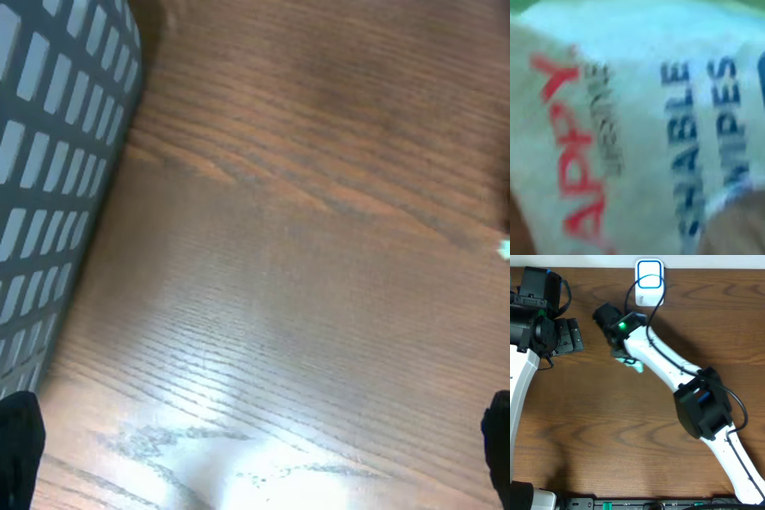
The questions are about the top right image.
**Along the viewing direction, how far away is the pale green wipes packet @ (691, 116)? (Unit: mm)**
Approximately 73 millimetres.

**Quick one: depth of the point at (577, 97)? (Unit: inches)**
Approximately 3.0 inches.

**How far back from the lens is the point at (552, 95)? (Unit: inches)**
Approximately 3.1 inches.

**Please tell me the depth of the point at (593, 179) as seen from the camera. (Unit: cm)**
Approximately 7.6 centimetres.

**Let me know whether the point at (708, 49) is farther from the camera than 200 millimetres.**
Nope.

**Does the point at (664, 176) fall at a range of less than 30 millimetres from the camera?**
Nope.

